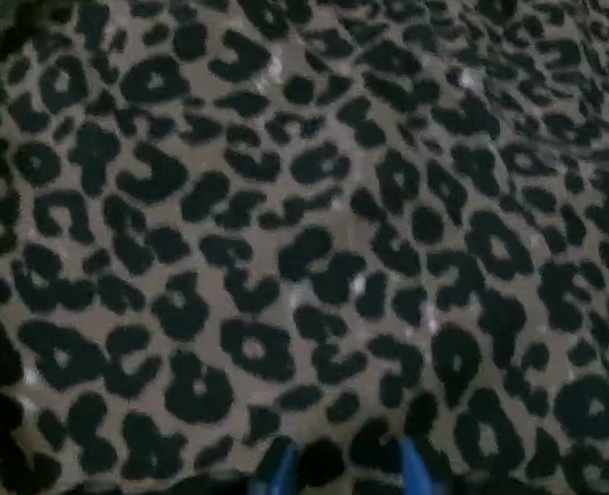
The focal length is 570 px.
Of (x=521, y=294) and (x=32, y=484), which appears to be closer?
(x=32, y=484)

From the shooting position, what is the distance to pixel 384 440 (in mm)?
179

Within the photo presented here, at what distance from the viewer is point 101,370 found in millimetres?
178

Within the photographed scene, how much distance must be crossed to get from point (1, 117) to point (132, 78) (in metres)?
0.06

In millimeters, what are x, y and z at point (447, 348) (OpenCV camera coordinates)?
(50, 35, 195)

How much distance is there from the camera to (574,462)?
0.18 m

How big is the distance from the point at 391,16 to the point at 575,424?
20.9 centimetres

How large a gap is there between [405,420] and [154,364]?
8.5 centimetres

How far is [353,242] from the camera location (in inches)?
8.33

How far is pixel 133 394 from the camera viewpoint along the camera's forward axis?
0.581 ft

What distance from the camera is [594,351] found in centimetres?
20.0

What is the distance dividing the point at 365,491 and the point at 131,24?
0.714 feet

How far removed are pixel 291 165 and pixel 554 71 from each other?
17.3 cm

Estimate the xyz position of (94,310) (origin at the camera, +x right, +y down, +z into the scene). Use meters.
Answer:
(-0.072, 0.020, 0.187)

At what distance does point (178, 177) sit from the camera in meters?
0.22

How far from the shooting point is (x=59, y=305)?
0.608 feet

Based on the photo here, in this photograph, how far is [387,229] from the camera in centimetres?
21.6

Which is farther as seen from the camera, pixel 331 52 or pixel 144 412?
pixel 331 52

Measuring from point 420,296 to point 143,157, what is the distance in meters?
0.12

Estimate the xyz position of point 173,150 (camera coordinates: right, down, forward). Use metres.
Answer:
(-0.052, -0.039, 0.222)

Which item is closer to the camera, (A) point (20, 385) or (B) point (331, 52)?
(A) point (20, 385)
